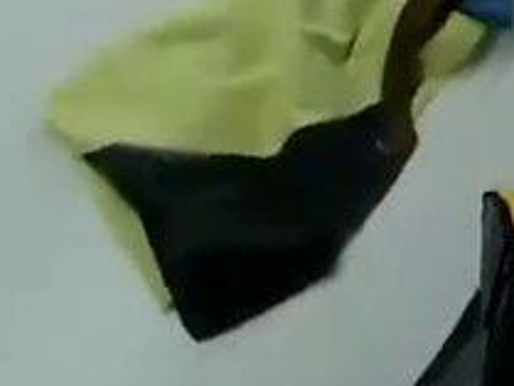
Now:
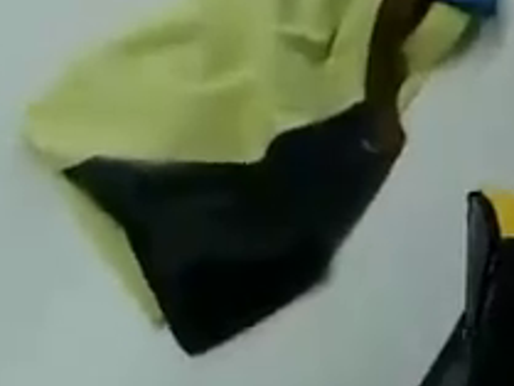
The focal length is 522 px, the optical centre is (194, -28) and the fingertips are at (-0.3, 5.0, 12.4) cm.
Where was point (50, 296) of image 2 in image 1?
[62, 277]
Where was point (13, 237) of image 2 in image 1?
[29, 218]
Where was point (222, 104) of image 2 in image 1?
[243, 98]
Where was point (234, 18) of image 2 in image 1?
[260, 15]
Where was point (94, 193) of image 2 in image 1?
[113, 178]
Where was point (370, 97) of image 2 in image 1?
[386, 99]
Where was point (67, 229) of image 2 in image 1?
[84, 213]
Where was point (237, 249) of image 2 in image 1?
[248, 240]
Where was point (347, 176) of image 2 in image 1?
[360, 174]
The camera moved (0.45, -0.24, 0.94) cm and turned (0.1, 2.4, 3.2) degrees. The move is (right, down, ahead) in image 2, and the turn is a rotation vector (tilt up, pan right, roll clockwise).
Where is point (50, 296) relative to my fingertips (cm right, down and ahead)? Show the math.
In image 1: (62, 277)
Lens distortion: too large to triangulate
Depth by eye ≈ 25.7 cm
Right of the camera ≈ -8.5 cm
Down from the camera ≈ 19.2 cm
Offset = (right, down, depth) − fingertips = (-8.5, 19.2, 25.7) − (-0.3, 5.0, 12.4) = (-8.2, 14.2, 13.3) cm
Between the fingers? no
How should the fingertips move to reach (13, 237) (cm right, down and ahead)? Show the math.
In image 1: (29, 218)
Lens distortion: too large to triangulate
Depth by eye ≈ 29.2 cm
Right of the camera ≈ -11.7 cm
Down from the camera ≈ 17.2 cm
Offset = (right, down, depth) − fingertips = (-11.7, 17.2, 29.2) − (-0.3, 5.0, 12.4) = (-11.4, 12.2, 16.8) cm
Between the fingers? no
